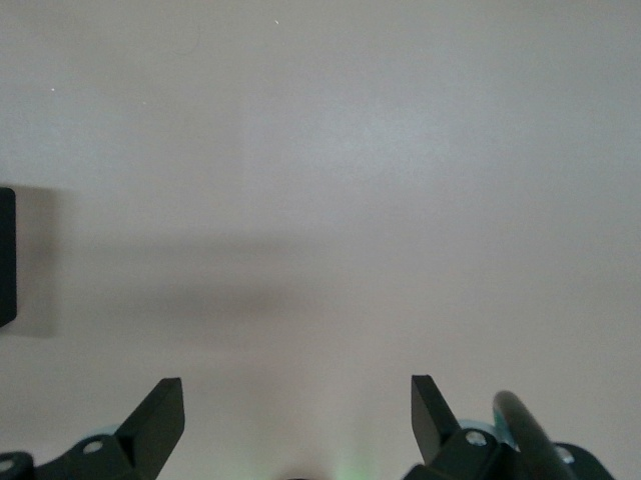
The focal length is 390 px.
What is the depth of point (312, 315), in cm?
65.2
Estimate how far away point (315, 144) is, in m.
0.613
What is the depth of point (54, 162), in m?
0.608
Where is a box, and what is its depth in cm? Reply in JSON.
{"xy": [4, 255], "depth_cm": 60.3}
